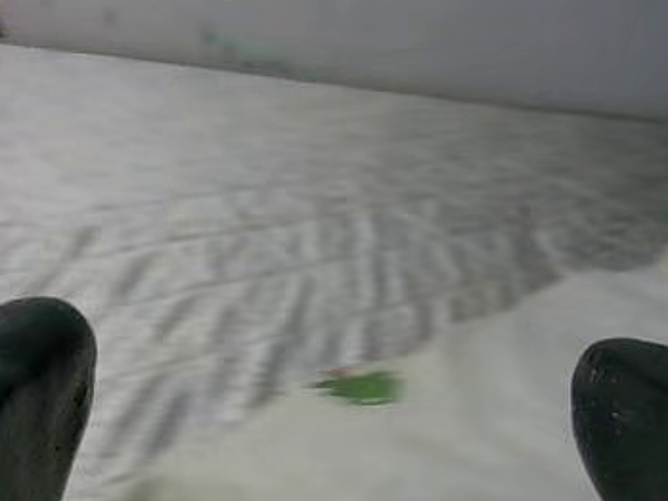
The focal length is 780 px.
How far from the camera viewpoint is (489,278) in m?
0.773

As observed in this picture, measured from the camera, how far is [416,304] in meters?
0.707

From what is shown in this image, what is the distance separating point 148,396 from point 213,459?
0.623 ft

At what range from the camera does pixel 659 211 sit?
98.4 centimetres

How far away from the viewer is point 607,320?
0.387 meters

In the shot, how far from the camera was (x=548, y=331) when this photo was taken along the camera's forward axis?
1.253ft

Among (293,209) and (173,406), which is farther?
(293,209)

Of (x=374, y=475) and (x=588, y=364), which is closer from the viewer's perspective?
(x=588, y=364)

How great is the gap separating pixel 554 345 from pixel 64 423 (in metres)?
0.305

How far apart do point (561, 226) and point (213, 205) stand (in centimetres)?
39.6

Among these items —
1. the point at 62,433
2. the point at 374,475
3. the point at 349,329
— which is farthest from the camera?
the point at 349,329

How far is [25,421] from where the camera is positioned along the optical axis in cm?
7.5

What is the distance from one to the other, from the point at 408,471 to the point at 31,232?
55.6 cm

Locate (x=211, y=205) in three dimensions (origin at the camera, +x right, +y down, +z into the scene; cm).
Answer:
(-13.6, -4.9, 84.8)

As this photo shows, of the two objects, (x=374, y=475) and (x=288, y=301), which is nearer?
(x=374, y=475)

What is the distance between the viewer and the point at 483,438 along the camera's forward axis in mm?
308

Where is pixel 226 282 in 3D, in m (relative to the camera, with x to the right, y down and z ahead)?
(-0.098, 0.029, 0.697)

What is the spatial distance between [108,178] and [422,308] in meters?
0.407

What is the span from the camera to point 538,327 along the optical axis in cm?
38.6

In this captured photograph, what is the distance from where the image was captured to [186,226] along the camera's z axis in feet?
2.594

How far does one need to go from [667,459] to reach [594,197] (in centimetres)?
96.9

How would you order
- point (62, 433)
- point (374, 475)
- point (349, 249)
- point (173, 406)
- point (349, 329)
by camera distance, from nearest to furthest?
point (62, 433) < point (374, 475) < point (173, 406) < point (349, 329) < point (349, 249)

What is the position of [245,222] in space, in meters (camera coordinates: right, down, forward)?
(-0.095, -0.029, 0.818)
